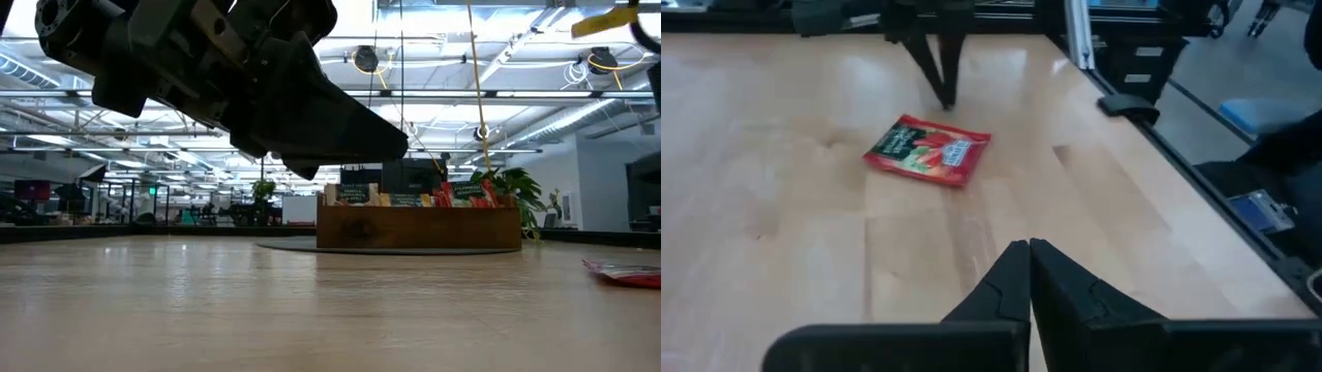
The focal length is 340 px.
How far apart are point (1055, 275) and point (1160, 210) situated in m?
0.179

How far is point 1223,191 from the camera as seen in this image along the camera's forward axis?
575mm

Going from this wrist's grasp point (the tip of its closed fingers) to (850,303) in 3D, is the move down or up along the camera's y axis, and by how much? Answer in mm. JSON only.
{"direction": "down", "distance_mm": 35}

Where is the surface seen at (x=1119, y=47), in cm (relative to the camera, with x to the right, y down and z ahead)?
(18.6, -21.4, 49.7)

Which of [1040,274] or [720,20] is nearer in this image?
[1040,274]

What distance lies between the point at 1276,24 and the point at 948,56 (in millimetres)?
4906

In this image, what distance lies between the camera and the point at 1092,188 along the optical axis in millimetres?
237

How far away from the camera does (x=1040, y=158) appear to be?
0.257 m

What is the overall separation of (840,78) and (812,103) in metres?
0.048

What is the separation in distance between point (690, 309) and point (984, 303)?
16.4 centimetres

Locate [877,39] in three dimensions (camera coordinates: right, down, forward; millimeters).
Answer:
(-138, -178, 394)

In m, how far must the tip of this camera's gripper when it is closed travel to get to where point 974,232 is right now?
0.092

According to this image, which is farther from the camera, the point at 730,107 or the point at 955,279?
the point at 730,107

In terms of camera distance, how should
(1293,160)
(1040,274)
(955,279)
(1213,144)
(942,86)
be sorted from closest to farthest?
(1040,274) → (955,279) → (942,86) → (1293,160) → (1213,144)

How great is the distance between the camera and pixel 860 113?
280 millimetres

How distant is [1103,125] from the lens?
0.301m

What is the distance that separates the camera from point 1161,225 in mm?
218

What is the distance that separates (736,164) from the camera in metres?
0.221

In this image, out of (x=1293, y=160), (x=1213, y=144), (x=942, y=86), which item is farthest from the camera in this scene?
(x=1213, y=144)

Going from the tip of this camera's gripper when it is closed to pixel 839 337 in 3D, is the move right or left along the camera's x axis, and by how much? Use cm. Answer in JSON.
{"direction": "left", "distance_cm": 2.7}

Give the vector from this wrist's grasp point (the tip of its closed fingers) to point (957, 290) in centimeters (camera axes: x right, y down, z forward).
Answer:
(-2.9, 3.2, 6.1)

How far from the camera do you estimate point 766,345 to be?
143 mm

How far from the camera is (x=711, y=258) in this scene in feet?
0.558

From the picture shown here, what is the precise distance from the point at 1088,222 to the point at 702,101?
1.047ft

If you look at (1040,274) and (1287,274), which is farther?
(1287,274)

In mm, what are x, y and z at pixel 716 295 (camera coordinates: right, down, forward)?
(-131, 50, 156)

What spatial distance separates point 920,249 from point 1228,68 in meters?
3.294
